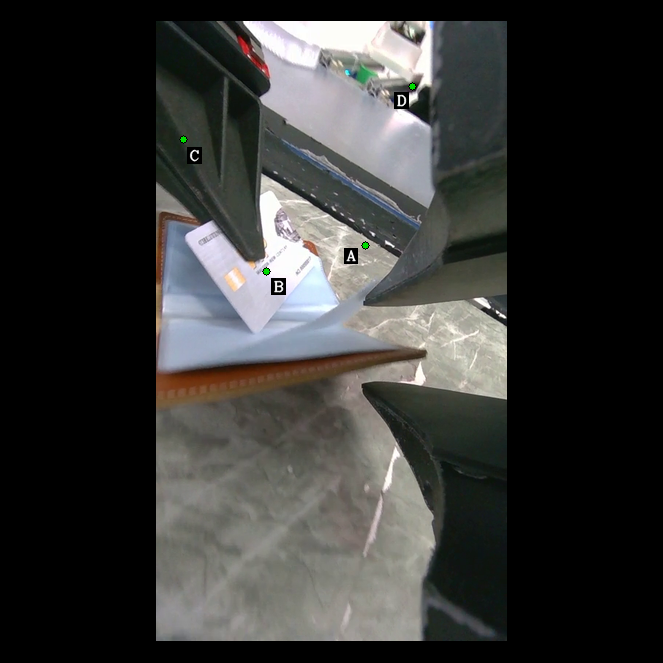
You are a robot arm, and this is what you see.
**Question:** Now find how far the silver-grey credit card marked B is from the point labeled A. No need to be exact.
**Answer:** roughly 0.13 m

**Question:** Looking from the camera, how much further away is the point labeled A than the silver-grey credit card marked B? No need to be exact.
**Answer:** Depth difference is 0.10 m.

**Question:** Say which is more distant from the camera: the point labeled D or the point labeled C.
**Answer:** The farther one is the point labeled D.

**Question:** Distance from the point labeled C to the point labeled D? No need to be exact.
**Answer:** ~1.00 m

